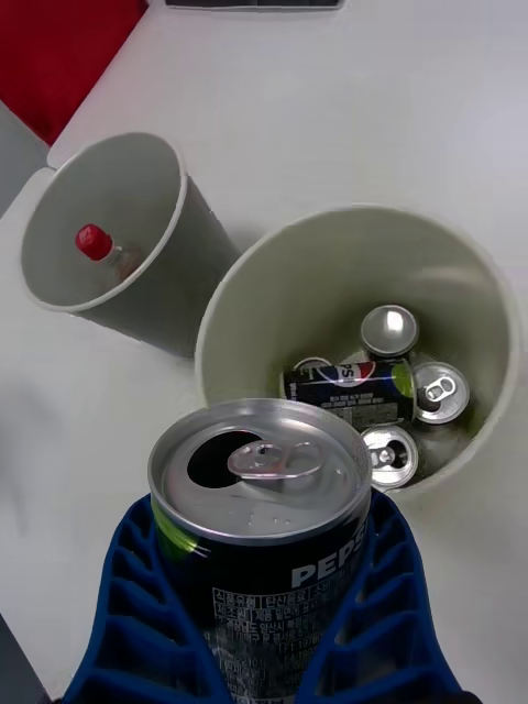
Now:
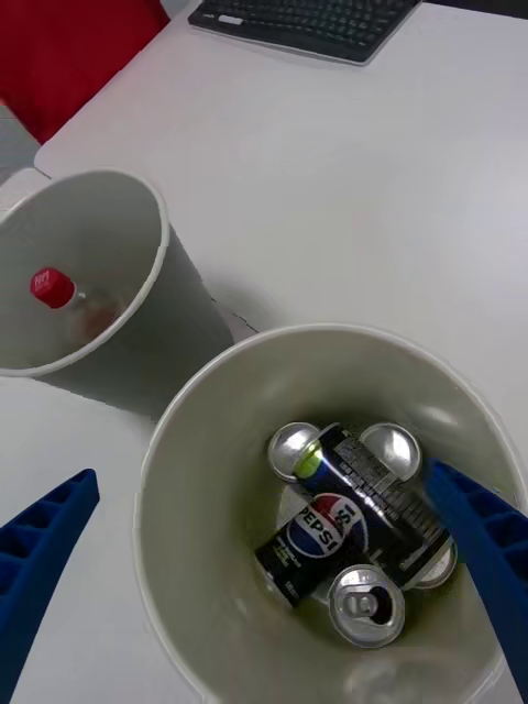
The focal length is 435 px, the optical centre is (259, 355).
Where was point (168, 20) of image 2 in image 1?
[147, 6]
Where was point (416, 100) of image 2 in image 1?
[392, 32]
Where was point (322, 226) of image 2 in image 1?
[319, 164]
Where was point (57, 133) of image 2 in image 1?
[64, 130]
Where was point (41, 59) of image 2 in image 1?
[39, 64]
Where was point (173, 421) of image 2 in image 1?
[213, 312]
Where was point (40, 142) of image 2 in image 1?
[48, 143]
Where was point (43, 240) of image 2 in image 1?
[77, 207]
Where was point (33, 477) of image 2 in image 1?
[97, 426]
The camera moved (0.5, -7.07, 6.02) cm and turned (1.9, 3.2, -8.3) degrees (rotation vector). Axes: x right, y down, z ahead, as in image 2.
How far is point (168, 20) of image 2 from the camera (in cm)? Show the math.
Match in image 1: (147, 6)
Lens distortion: too large to triangulate
Estimated depth ~ 98.6 cm
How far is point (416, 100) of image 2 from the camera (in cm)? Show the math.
Match in image 1: (392, 32)
Lens distortion: too large to triangulate
Estimated depth ~ 64.5 cm
